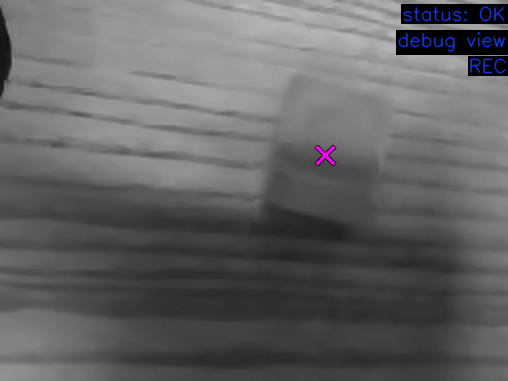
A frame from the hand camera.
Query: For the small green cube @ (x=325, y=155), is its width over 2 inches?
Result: no
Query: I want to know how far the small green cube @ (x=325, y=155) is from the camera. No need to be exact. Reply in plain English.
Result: The camera depth at the small green cube @ (x=325, y=155) is 6 inches.
